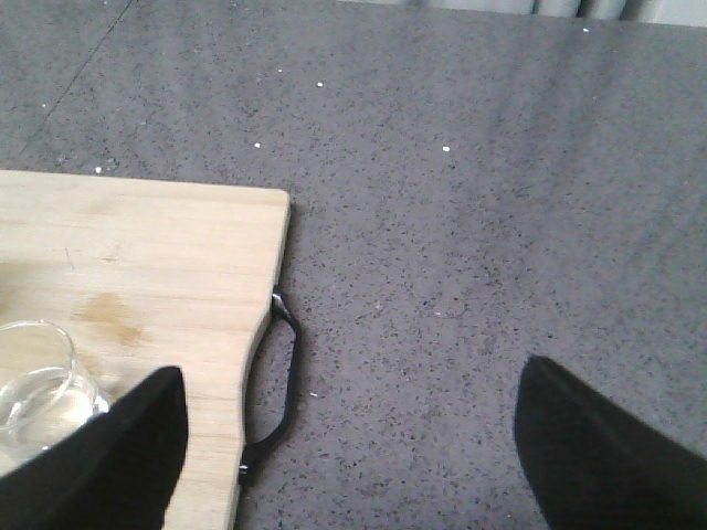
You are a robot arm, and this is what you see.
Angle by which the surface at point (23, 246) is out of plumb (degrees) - 89°
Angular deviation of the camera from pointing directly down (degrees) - 39°
